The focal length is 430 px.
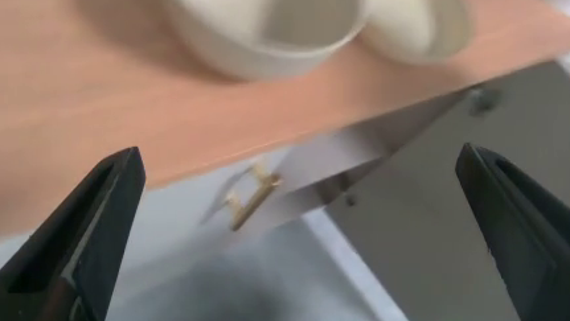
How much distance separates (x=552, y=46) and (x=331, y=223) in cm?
74.6

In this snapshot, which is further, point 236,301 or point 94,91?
point 236,301

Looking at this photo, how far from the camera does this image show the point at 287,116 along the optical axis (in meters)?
0.315

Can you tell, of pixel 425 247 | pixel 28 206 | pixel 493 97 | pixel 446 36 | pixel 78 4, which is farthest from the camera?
pixel 425 247

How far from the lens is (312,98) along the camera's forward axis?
333 millimetres

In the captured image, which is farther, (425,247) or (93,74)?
(425,247)

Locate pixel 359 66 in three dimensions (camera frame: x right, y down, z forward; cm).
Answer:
(6.3, -8.0, 37.3)

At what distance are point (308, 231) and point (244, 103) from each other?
0.871 metres

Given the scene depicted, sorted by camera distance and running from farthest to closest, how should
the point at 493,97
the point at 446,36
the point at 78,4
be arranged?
the point at 493,97, the point at 446,36, the point at 78,4

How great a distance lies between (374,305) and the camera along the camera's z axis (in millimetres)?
1153

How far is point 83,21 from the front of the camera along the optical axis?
0.290 m

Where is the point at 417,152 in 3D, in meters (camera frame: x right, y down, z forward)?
(0.238, -0.014, 0.786)

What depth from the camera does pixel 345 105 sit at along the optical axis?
1.127ft

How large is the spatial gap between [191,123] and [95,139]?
0.197ft

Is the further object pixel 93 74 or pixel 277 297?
pixel 277 297

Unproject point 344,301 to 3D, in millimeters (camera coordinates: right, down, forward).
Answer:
(155, 370, 1116)

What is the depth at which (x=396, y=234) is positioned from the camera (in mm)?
910

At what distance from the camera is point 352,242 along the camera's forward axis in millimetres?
1034

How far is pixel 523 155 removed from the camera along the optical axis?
63.4 cm

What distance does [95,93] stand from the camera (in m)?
0.267

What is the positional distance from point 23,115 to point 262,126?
14.7cm

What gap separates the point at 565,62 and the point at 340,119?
1.286 ft

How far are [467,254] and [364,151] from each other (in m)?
0.264
